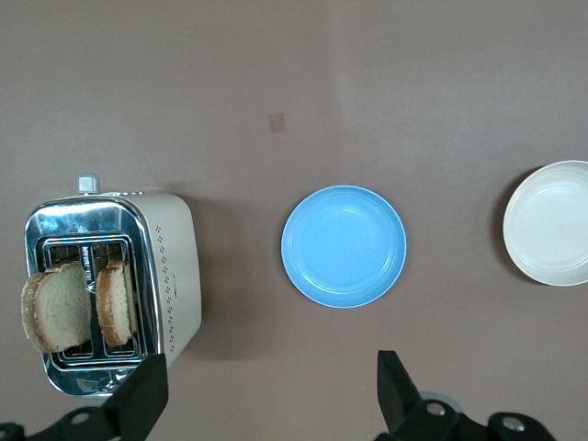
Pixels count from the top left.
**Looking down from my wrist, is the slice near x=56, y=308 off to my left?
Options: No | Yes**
Yes

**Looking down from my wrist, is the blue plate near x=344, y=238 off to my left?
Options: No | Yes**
No

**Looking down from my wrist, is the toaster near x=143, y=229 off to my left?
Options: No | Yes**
Yes

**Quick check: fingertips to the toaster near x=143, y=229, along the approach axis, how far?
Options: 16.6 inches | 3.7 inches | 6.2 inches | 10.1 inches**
10.1 inches

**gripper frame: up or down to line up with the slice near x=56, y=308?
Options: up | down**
down

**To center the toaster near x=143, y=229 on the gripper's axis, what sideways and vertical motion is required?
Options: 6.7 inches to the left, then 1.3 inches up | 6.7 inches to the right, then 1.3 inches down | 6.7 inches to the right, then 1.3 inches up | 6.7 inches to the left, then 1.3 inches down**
6.7 inches to the left, then 1.3 inches up

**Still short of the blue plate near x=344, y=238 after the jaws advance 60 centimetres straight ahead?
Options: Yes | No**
No

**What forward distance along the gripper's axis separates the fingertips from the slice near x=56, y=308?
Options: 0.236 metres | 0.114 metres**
0.236 metres

